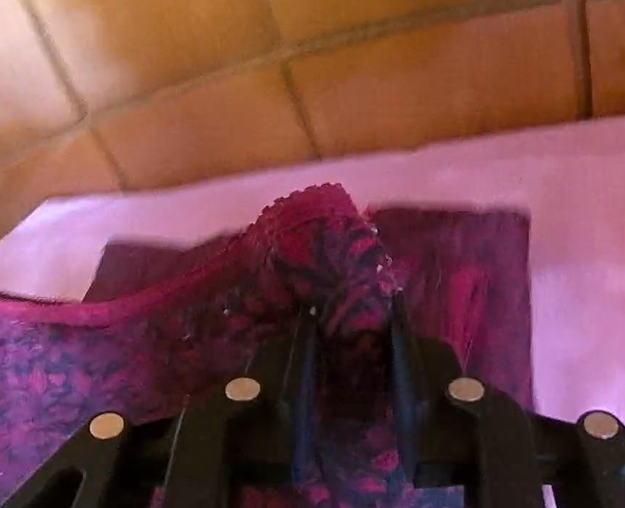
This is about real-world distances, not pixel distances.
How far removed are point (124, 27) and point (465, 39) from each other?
0.479 metres

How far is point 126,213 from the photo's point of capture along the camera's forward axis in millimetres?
687

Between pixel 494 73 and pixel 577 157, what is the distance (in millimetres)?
161

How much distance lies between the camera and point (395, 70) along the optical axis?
1.708 ft

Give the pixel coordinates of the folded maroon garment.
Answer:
(464, 263)

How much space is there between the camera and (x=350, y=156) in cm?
62.9

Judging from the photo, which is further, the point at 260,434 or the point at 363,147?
the point at 363,147

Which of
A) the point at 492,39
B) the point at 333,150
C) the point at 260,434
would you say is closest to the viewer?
the point at 260,434

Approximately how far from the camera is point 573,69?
17.85 inches

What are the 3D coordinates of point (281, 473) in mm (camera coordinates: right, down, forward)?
(-6, 37, 68)

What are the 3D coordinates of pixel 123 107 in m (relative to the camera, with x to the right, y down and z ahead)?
(-0.315, -0.228, 0.649)

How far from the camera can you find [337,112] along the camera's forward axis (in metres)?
0.583

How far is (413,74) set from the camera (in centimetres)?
51.9

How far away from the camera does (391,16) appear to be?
0.470 m

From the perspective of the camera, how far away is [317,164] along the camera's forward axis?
59.3cm

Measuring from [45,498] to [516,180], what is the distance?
0.457m

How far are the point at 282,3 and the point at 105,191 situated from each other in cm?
52.3

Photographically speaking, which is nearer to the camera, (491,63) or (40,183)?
(491,63)
